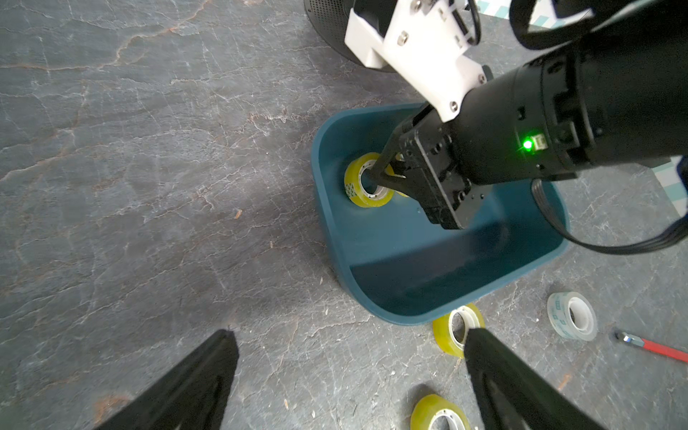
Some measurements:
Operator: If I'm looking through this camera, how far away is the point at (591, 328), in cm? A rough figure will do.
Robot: 26 centimeters
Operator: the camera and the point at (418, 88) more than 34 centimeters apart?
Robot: no
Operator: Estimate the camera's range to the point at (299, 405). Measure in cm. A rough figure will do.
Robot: 18 centimeters
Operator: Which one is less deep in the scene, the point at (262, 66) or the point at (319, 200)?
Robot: the point at (319, 200)
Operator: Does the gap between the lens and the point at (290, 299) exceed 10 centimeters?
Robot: yes
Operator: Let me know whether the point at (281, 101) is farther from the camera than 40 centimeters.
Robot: no
